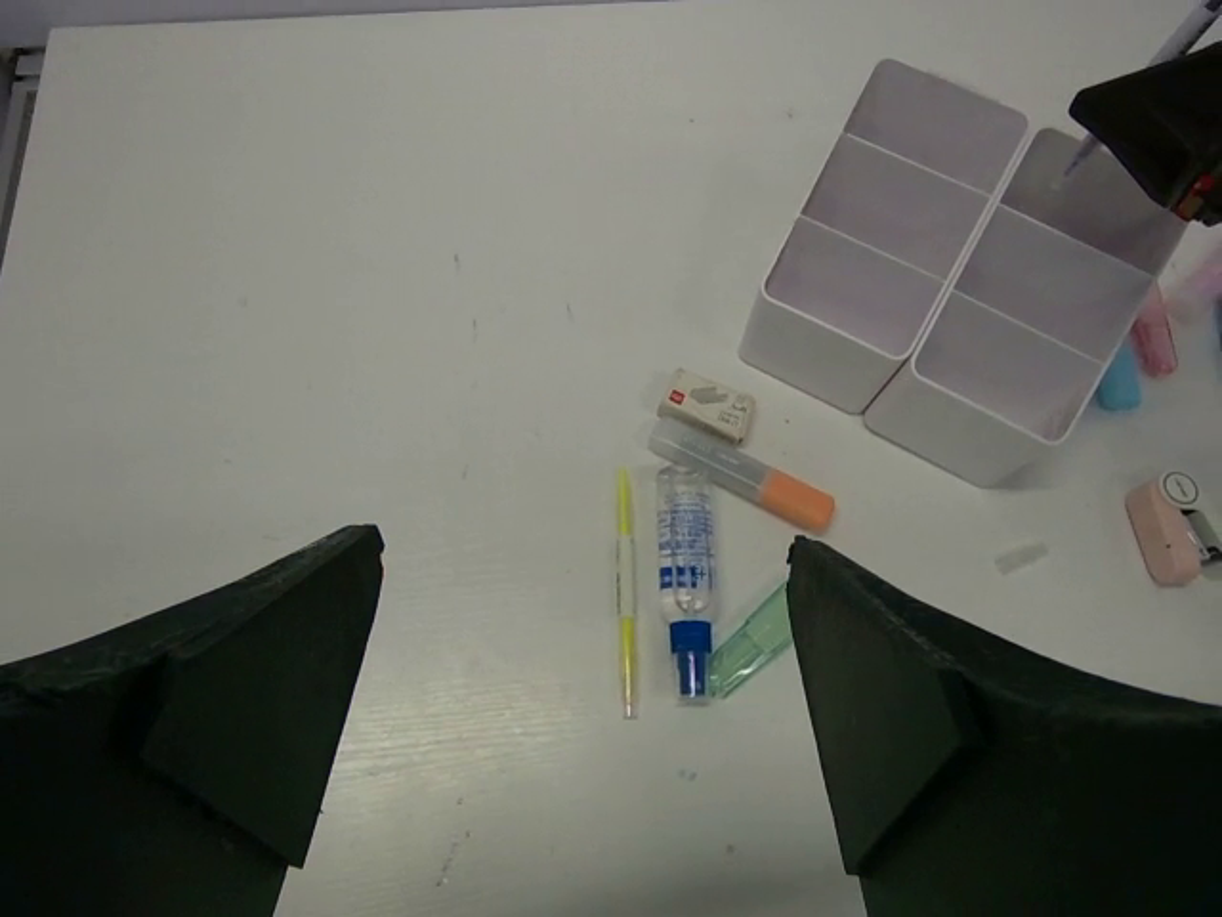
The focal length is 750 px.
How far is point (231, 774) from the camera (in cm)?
9.3
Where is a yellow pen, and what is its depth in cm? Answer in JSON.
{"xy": [625, 558], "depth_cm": 43.3}
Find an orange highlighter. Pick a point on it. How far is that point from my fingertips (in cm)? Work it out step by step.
Where the fingertips would meet: pixel (580, 549), depth ≈ 14.9 cm
Orange highlighter: pixel (680, 444), depth ≈ 45.5 cm
Forward = object depth − fingertip depth = 45.5 − 14.9 = 30.6 cm
Right of the fingertips ≈ 4.8 cm
Down from the fingertips ≈ -2.9 cm
Straight-line distance = √(forward² + right² + down²) = √(30.6² + 4.8² + (-2.9)²) = 31.1 cm
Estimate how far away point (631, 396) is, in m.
0.48
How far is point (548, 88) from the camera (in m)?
0.59
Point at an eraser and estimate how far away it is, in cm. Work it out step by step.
Pixel: (701, 402)
Opposite edges: (666, 390), (749, 420)
Span in the image = √((749 − 666)² + (420 − 390)²) = 88 px
Actual span ≈ 5.4 cm
Distance = focal length × actual span ÷ span in the image = 750 × 5.4 ÷ 88 = 46.0 cm
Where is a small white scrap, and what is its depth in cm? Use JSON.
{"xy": [1033, 553], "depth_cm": 45.5}
